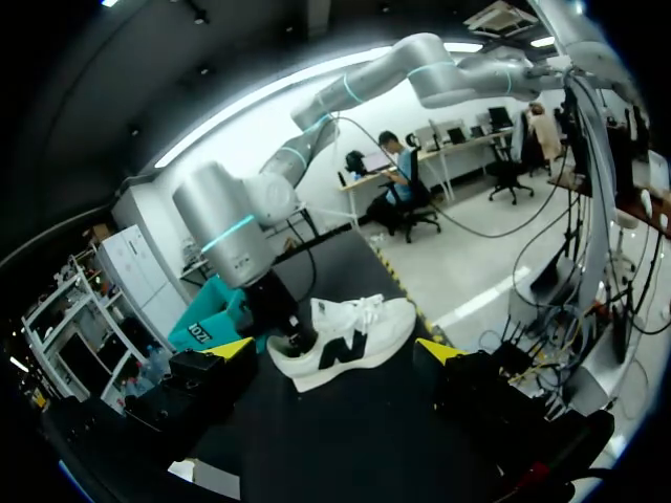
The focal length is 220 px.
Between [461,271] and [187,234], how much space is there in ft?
13.325

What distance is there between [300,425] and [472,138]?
155.10 inches

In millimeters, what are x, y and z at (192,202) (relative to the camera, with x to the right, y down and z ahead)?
(-196, -74, 249)

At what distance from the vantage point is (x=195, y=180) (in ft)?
0.802

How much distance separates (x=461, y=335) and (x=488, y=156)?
386.4cm

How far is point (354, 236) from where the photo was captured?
101.6cm

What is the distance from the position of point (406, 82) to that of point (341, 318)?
3.856 m

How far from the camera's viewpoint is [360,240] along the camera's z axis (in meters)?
0.937

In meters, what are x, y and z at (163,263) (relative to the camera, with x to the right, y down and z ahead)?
(-2.766, 0.099, 2.747)

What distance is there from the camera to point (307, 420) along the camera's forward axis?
0.311 metres

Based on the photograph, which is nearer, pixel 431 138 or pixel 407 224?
pixel 407 224

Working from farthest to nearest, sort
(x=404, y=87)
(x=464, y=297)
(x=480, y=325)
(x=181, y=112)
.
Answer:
(x=404, y=87) → (x=181, y=112) → (x=464, y=297) → (x=480, y=325)

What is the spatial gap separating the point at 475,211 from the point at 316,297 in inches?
98.51

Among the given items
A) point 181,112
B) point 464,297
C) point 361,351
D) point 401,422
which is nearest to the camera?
point 401,422

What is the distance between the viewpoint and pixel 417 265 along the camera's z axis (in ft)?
6.323

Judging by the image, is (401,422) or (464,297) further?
(464,297)

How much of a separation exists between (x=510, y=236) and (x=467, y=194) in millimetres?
1483

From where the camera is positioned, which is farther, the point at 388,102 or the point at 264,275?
the point at 388,102

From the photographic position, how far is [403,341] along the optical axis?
14.38 inches

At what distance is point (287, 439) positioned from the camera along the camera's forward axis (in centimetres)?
28.2

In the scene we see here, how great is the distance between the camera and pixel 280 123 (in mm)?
2764

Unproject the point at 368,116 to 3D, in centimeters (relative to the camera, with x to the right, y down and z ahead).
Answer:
(49.0, -213.0, 284.7)

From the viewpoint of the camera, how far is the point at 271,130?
109.97 inches
